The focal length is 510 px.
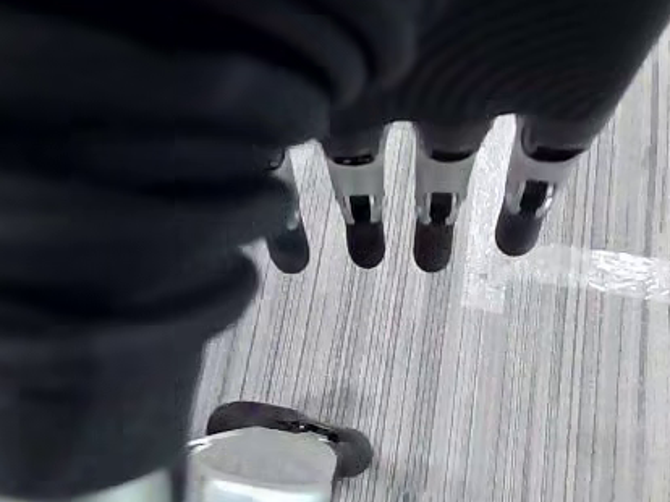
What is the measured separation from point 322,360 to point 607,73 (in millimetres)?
554

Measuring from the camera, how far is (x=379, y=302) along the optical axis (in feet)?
2.086

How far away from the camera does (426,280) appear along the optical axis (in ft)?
2.113

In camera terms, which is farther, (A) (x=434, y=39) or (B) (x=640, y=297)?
(B) (x=640, y=297)

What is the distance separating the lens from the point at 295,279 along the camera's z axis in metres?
0.646

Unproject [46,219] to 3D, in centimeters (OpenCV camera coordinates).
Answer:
(-2.7, -0.3, 5.1)

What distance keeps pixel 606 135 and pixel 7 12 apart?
78.6 centimetres

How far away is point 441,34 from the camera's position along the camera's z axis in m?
0.065

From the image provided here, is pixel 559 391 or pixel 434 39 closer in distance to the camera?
pixel 434 39

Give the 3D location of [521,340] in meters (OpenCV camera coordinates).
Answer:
(0.233, 0.112, 0.618)

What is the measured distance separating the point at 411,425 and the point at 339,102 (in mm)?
575

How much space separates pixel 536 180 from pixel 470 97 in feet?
0.267

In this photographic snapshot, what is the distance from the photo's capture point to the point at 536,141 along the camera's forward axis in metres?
0.123

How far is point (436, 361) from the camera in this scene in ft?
2.005

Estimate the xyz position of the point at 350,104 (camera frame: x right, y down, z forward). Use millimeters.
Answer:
(2, -20, 73)

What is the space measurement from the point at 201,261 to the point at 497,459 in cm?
60.4

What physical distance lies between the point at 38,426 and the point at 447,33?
68 mm

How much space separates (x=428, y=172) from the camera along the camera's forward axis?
0.172 m

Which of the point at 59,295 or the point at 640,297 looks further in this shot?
the point at 640,297

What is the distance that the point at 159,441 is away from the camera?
70 millimetres

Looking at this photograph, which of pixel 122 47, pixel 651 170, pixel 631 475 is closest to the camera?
pixel 122 47

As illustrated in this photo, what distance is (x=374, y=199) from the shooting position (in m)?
0.185

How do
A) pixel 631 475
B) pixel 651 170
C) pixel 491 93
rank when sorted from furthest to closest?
pixel 651 170 → pixel 631 475 → pixel 491 93
